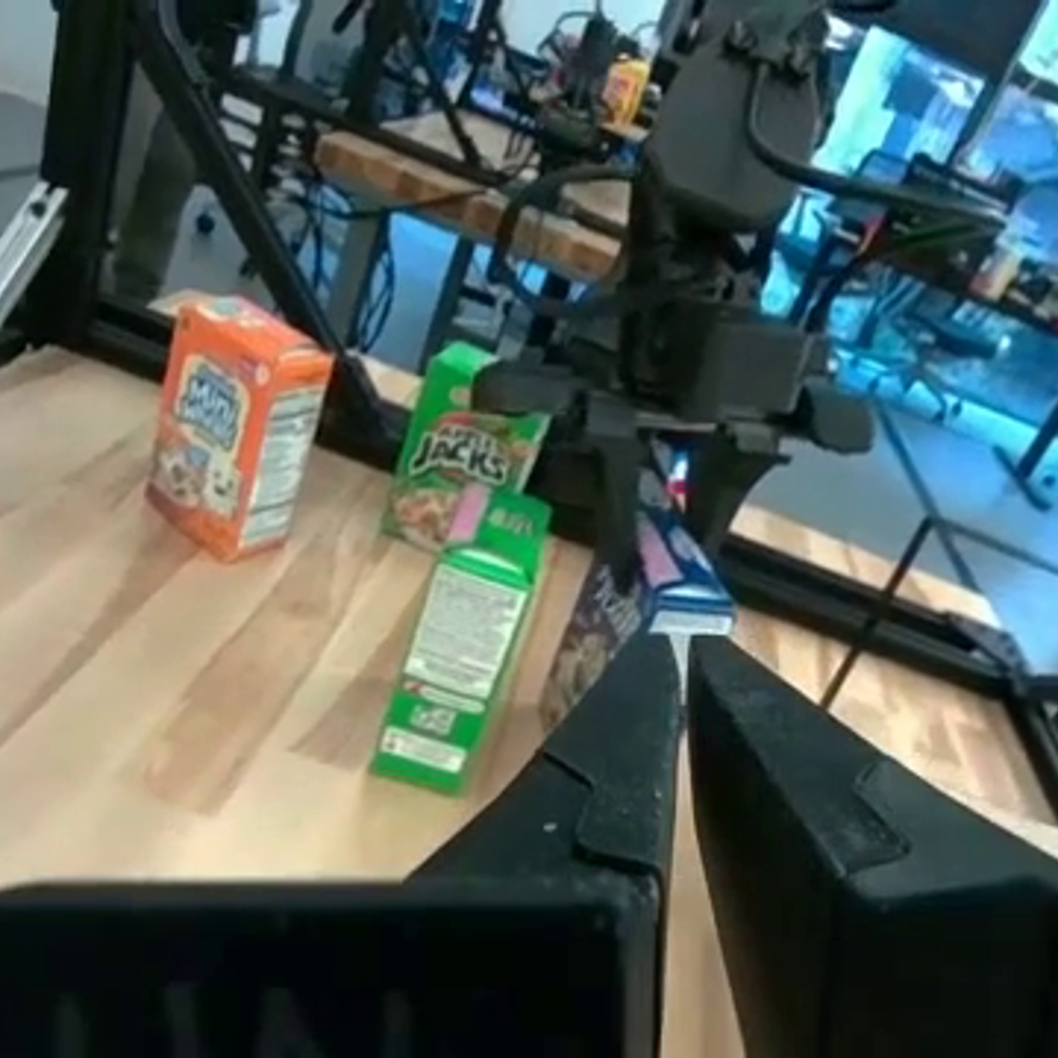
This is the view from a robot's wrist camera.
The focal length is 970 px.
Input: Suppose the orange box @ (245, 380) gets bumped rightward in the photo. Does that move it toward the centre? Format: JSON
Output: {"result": "yes"}
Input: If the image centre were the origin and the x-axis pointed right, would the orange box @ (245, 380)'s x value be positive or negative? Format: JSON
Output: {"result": "negative"}
